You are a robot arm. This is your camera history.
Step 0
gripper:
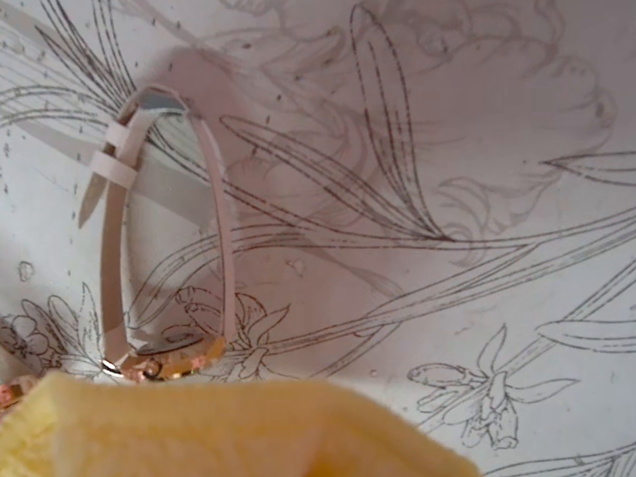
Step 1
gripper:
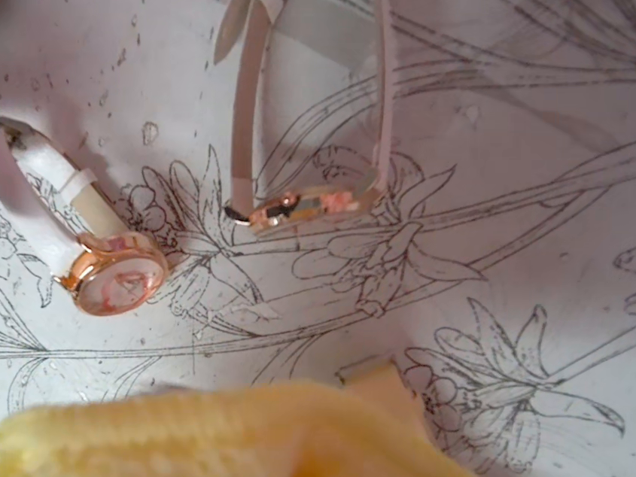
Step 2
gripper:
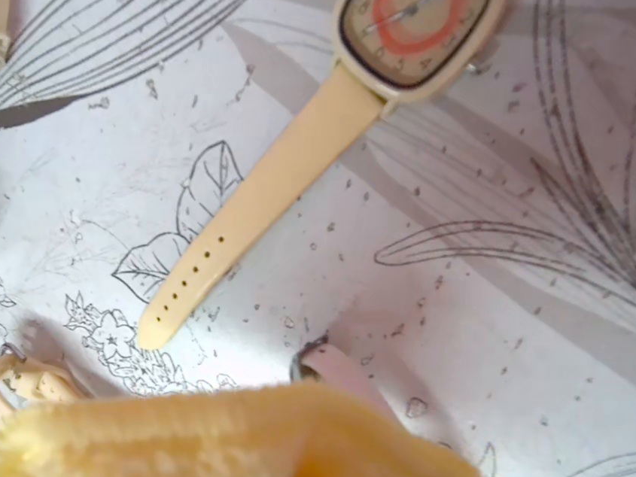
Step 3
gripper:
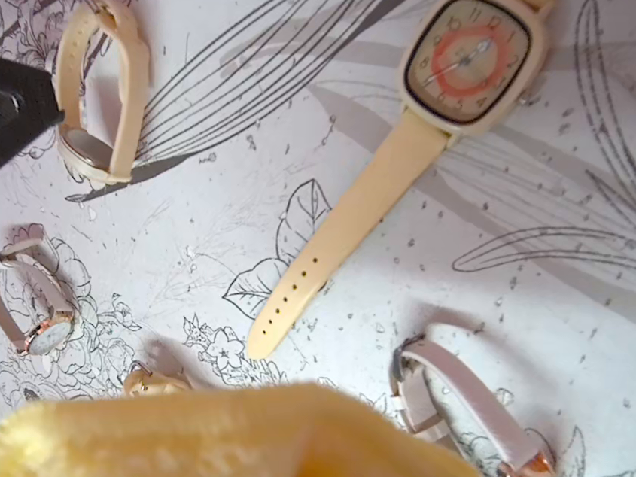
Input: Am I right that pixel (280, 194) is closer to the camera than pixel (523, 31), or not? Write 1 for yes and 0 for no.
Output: 0
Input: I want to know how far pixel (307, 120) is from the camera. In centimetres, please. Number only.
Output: 19.8
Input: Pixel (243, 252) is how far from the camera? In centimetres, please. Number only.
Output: 21.9
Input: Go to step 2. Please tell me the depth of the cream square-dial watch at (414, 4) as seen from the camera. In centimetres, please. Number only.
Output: 13.3
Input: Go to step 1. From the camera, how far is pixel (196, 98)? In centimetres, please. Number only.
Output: 15.2
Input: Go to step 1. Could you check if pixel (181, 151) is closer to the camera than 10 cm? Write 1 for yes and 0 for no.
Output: 0
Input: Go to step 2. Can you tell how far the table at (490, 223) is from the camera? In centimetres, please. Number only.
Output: 14.4
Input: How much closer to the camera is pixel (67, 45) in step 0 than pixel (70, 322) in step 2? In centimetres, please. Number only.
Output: 5.6
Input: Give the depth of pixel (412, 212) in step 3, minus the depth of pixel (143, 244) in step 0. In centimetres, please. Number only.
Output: 3.5
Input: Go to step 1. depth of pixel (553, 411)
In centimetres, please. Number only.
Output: 15.4
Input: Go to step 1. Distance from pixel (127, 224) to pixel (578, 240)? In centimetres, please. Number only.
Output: 12.4
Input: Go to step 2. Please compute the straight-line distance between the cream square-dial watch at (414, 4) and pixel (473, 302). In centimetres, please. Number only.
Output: 6.9
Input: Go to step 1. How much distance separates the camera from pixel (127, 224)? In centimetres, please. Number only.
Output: 15.9
